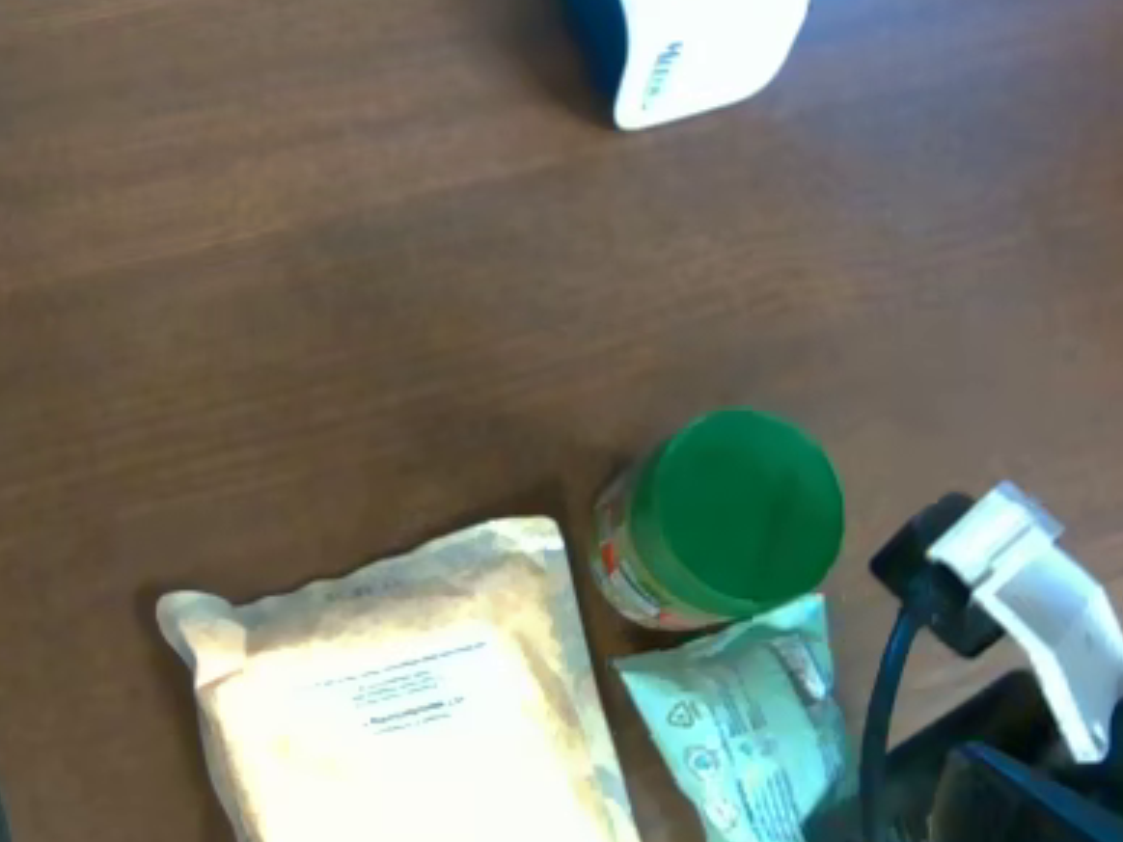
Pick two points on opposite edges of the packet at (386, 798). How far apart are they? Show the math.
True size ≈ 13.3 cm
Endpoints: (239, 832), (612, 748)
Apparent size = √((612 - 239)² + (832 - 748)²) = 382 px
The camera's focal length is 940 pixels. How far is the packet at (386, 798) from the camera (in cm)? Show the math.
Distance from the camera = focal length · true size / apparent size = 940 · 13.3 / 382 = 32.7 cm
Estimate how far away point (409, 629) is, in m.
0.333
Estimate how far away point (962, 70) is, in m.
0.474
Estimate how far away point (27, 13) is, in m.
0.401
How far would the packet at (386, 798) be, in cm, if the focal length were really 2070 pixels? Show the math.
Distance from the camera = focal length · true size / apparent size = 2070 · 13.3 / 382 = 72.1 cm
